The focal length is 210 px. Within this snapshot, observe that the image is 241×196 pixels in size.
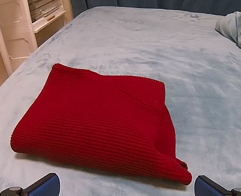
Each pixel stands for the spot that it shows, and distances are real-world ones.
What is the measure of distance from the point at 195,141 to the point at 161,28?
0.753m

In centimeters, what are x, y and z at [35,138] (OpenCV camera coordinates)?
(-15.6, 7.0, 36.8)

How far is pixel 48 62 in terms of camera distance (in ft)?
2.464

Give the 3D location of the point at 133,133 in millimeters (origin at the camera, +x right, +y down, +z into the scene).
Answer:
(20, 58, 342)

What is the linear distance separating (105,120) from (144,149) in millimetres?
84

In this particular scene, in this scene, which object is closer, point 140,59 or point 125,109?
point 125,109

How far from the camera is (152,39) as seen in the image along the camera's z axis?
89.6 cm

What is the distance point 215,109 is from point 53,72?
1.369 feet

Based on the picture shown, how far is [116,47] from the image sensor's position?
0.825 m

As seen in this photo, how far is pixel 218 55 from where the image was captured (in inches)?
29.95

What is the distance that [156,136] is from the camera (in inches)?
14.51

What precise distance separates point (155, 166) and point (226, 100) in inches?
12.86

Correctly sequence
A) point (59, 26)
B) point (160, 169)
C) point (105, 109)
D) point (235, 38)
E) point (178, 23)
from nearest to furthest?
point (160, 169) < point (105, 109) < point (235, 38) < point (178, 23) < point (59, 26)

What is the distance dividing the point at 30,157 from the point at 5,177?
7.0cm

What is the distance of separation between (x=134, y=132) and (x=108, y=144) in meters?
0.047

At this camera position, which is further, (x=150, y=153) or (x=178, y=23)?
(x=178, y=23)

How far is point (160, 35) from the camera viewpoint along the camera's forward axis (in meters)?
0.945

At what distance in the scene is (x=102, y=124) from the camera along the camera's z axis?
0.358m

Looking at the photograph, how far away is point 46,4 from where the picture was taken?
4.177ft

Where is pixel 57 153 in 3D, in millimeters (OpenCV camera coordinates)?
(-114, 98, 363)

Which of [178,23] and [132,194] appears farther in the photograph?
[178,23]

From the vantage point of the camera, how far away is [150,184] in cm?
34.1

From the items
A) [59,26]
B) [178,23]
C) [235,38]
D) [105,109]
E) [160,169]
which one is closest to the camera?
[160,169]
